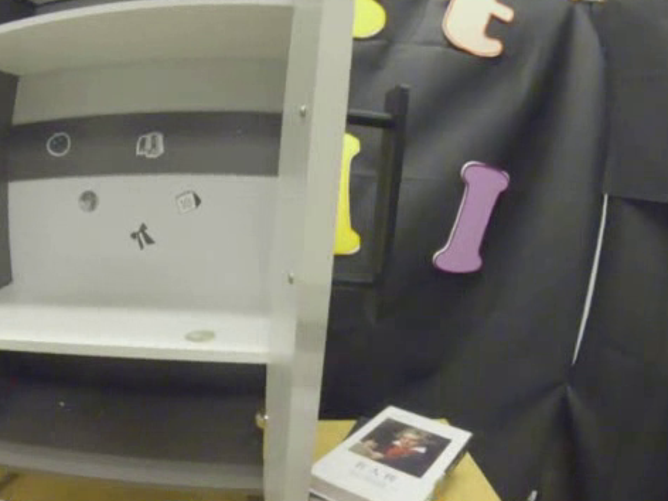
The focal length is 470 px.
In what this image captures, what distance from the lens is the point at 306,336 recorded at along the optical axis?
0.700ft

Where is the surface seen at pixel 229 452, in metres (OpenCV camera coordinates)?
(-0.148, 0.320, 0.570)

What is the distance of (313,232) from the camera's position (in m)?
0.206

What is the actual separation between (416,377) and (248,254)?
639 mm

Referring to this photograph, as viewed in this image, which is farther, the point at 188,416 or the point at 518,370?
the point at 518,370

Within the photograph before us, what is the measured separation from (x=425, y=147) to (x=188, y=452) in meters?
0.850

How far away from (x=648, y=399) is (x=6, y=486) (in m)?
1.313

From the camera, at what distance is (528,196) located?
1.030 metres

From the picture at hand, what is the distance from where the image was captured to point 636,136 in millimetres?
894

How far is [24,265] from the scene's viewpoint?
620mm

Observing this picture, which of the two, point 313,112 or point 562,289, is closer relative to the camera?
point 313,112

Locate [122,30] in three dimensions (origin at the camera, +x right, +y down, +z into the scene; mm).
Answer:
(-250, -332, 462)

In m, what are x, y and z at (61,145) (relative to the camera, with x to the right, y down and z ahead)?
(-0.414, -0.211, 0.602)

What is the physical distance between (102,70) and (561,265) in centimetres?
108.1

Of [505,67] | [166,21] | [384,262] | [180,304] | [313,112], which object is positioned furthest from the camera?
[505,67]

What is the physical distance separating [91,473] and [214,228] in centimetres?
43.2

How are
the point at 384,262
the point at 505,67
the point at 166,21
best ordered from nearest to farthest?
the point at 384,262, the point at 166,21, the point at 505,67

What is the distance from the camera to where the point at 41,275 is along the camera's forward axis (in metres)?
0.626

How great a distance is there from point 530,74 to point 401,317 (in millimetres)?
780

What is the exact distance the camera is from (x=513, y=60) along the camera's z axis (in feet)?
3.269

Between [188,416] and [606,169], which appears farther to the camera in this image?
[606,169]

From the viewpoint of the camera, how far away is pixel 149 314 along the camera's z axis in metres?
0.541

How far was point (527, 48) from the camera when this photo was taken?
0.992 meters
